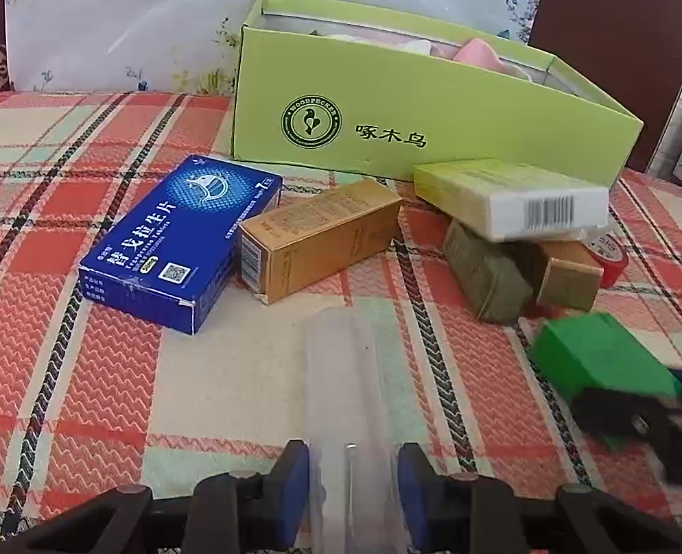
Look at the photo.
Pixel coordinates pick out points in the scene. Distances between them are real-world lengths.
[request] Report the point-to-point distance between the spot at (646,550) and the spot at (107,464).
[reply] The distance is about 6.0 inches.
[request] Report the point-to-point distance between the spot at (130,356) and the spot at (628,170).
[reply] The distance is about 20.3 inches.
[request] Report the point-to-point distance between the spot at (672,442) and the spot at (130,131).
[reply] The distance is about 13.9 inches.
[request] What distance separates the spot at (672,442) from the camera?
[reply] The camera is 5.2 inches from the spot at (672,442).
[request] hey which is further back, the spot at (130,131) or the spot at (628,170)
[reply] The farther one is the spot at (628,170).
[request] distance from camera to the spot at (530,40)?
[reply] Close to 16.9 inches.
[request] Is the spot at (646,550) at less than 5.1 inches from the camera?
[reply] Yes.
